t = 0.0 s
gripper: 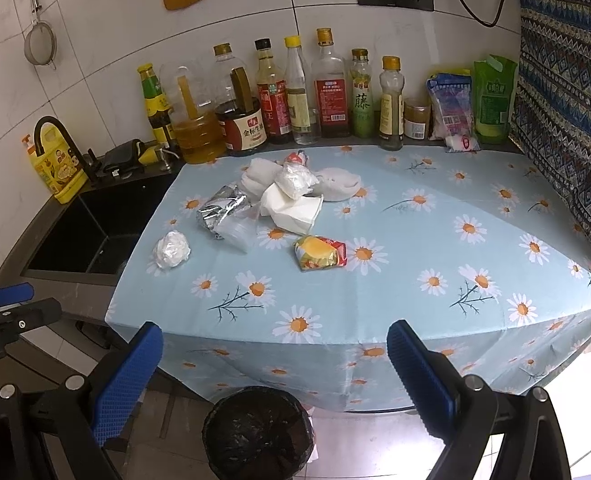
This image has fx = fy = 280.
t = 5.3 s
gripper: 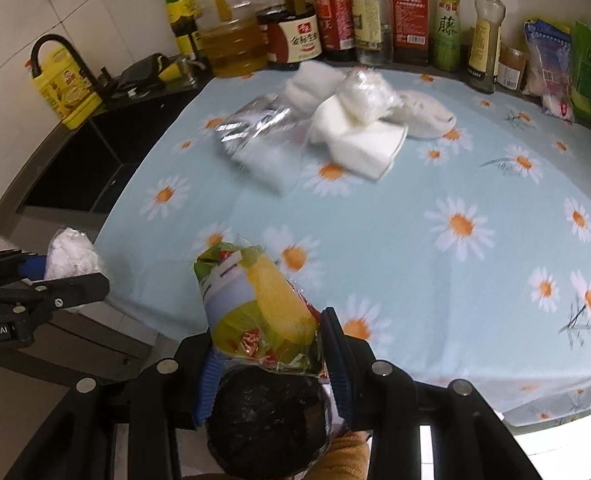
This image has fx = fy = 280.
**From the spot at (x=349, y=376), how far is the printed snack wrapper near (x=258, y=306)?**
Roughly 1.5 inches.

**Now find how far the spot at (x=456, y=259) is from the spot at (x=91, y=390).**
roughly 9.4 inches

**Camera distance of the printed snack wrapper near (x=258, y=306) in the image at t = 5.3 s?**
3.6 inches.

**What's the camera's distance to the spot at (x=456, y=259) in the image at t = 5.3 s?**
Maybe 7.8 inches.

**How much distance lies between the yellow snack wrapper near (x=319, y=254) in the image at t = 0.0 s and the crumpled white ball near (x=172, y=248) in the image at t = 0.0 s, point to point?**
Just about 8.3 inches.

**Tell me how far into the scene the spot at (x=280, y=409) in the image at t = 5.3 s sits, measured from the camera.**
About 21.7 inches.

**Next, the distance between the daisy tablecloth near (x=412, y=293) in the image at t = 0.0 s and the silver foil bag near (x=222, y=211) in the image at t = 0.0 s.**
11.3 inches

